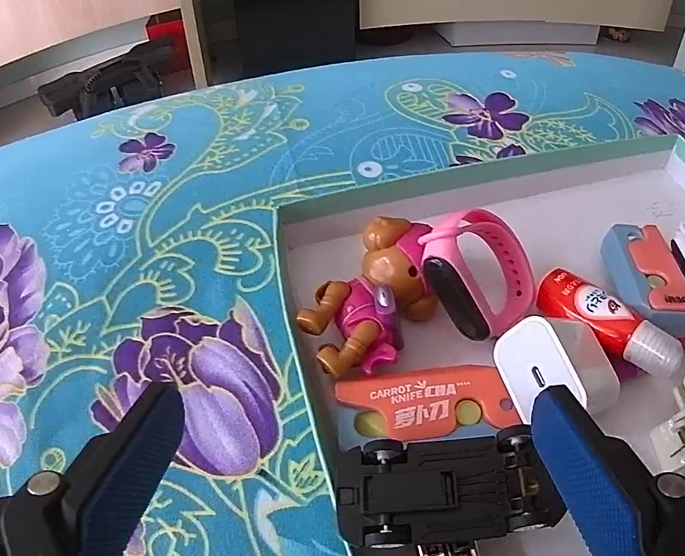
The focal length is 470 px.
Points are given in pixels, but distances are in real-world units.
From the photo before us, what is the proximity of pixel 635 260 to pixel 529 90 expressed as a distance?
0.199m

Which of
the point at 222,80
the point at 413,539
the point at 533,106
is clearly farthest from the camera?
the point at 222,80

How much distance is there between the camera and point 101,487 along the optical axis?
6.9 cm

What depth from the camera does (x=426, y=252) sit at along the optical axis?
0.600 feet

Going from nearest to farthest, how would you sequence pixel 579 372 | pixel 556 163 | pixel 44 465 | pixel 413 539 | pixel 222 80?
pixel 413 539, pixel 579 372, pixel 44 465, pixel 556 163, pixel 222 80

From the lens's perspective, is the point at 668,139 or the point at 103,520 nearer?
the point at 103,520

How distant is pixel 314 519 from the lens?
0.162 metres

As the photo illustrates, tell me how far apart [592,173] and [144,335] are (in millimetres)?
282

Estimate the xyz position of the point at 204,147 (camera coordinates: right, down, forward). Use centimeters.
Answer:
(-9.4, -8.8, 29.7)

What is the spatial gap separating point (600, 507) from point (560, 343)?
8.6 cm

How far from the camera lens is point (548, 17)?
1.247m

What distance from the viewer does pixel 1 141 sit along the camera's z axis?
1.127m

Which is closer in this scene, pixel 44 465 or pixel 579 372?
pixel 579 372

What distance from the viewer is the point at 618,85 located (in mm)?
346

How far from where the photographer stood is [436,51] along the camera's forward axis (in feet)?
4.330

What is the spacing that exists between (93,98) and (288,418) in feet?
3.249

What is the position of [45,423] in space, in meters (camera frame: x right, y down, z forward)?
(-0.143, 0.071, 0.184)

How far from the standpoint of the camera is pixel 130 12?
42.56 inches

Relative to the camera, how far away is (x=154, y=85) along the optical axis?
0.986m

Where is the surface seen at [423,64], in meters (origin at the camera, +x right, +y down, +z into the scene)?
(0.068, -0.180, 0.359)

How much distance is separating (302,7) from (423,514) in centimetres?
121.9

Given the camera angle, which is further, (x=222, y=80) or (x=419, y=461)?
(x=222, y=80)

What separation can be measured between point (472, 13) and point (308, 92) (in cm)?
115.3
